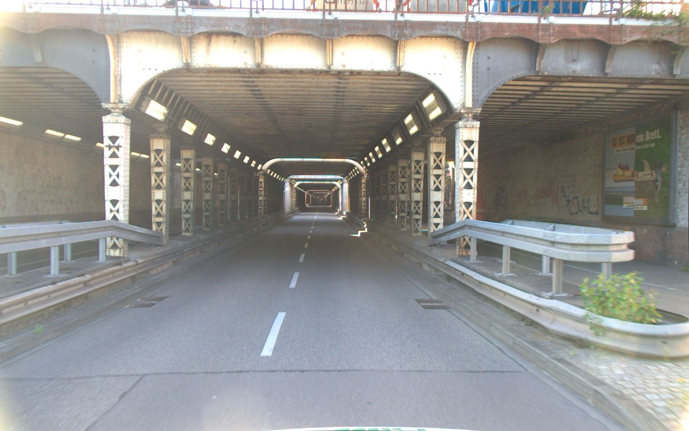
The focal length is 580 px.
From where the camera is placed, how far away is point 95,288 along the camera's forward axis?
9.99m

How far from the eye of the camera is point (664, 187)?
15.7 meters

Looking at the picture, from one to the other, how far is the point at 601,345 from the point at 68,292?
7.66m

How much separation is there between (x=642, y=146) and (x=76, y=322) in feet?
50.5

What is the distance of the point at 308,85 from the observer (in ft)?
48.1

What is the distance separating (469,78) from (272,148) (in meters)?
20.6

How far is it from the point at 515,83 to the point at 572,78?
4.38ft

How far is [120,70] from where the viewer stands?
12732 millimetres

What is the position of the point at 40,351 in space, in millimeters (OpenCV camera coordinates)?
(-3730, 1601, 6965)

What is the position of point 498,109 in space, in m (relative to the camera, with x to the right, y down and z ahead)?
(4.67, -3.08, 18.21)

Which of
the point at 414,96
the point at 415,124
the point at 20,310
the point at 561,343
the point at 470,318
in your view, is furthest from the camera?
the point at 415,124

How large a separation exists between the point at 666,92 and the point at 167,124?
13.4 meters

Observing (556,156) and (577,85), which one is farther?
(556,156)

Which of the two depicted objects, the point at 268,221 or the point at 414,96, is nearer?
the point at 414,96

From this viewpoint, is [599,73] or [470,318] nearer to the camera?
[470,318]

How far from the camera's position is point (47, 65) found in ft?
41.5

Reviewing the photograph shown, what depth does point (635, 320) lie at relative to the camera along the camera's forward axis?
606cm

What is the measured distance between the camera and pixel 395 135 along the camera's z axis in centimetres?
2250

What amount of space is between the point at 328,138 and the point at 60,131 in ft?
36.9

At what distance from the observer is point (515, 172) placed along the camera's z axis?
28.3 m

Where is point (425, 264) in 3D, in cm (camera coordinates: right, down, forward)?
(204, 134, 1560)

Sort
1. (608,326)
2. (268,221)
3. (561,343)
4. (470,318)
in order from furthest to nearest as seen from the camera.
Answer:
(268,221)
(470,318)
(561,343)
(608,326)

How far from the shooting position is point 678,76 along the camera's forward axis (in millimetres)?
13300
